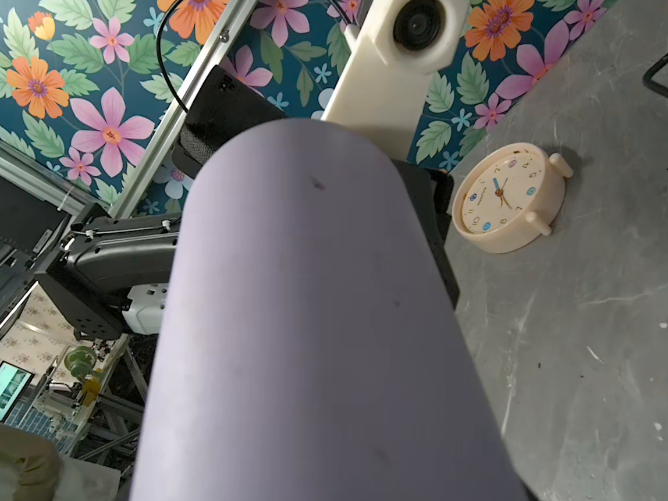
Judge whether pixel (624, 102) lies more than 19 centimeters away from the camera. True or false?
Answer: true
how far away is pixel (547, 250) from the camera in this shot
No need to be exact.
Answer: 42 centimeters
Say the depth of pixel (601, 199). No need to be exact.
Answer: 40 centimeters
